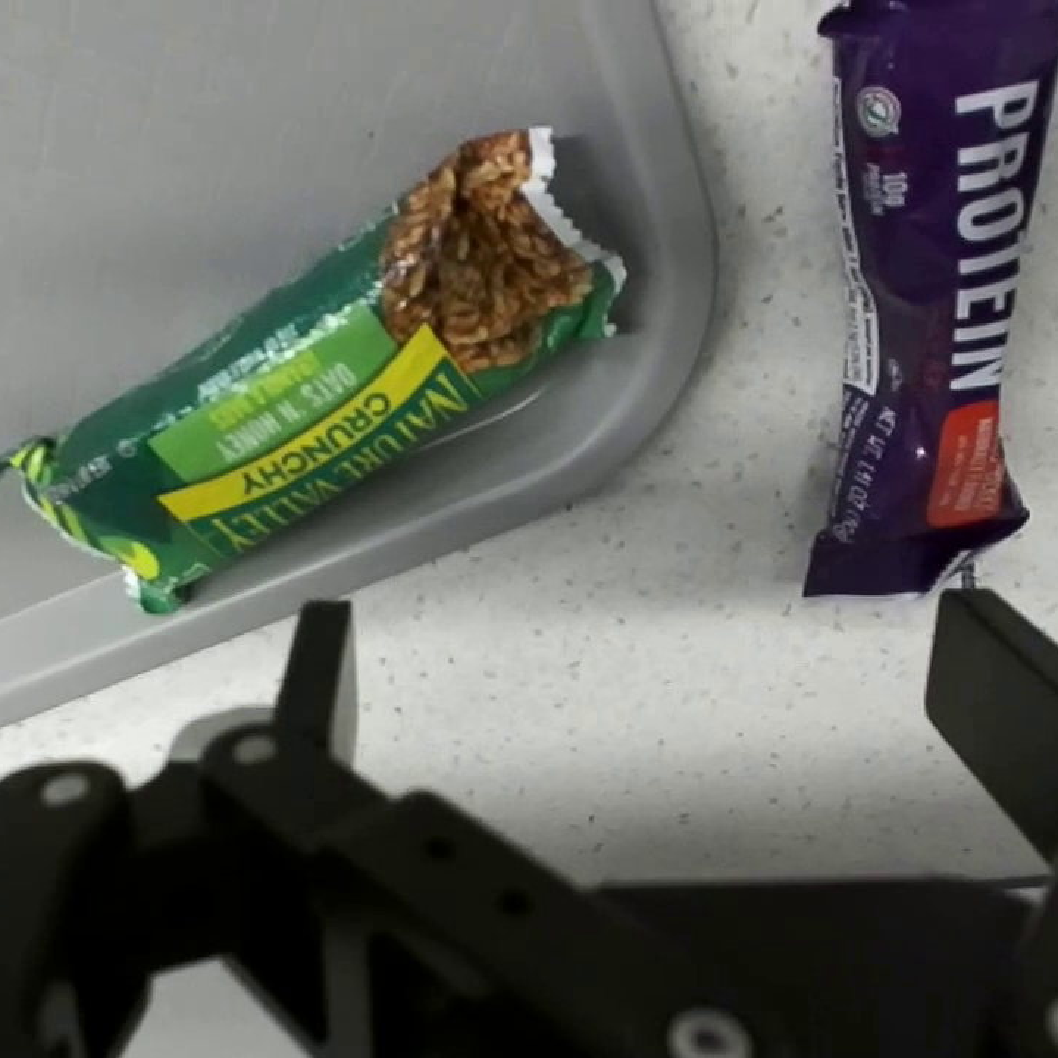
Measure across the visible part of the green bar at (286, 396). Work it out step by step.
Real size ≈ 12.3 cm
Edges: (65, 536), (570, 218)
Apparent size = √((570 - 65)² + (536 - 218)²) = 597 px
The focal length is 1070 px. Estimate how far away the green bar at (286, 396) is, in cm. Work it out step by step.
Distance = focal length · real size / apparent size = 1070 · 12.3 / 597 = 22.0 cm
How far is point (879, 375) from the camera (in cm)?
22.6
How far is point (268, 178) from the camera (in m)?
0.206
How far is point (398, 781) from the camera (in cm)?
31.0
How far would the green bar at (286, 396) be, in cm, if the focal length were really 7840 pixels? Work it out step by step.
Distance = focal length · real size / apparent size = 7840 · 12.3 / 597 = 161.5 cm
